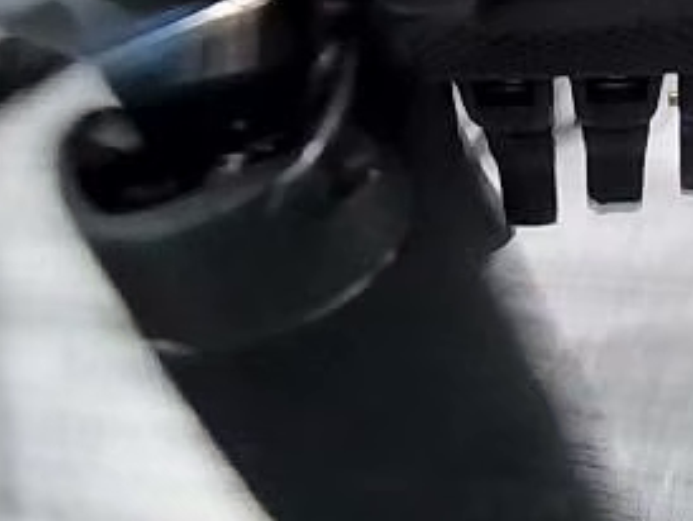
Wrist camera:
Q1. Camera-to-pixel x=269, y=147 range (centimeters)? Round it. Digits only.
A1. 7

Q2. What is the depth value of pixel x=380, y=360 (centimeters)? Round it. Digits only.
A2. 8

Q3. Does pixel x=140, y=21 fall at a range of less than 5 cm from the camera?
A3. no

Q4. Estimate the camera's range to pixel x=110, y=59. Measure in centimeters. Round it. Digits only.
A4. 7

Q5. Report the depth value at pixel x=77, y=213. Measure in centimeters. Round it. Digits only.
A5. 8

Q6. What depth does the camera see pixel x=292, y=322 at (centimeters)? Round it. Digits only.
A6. 8

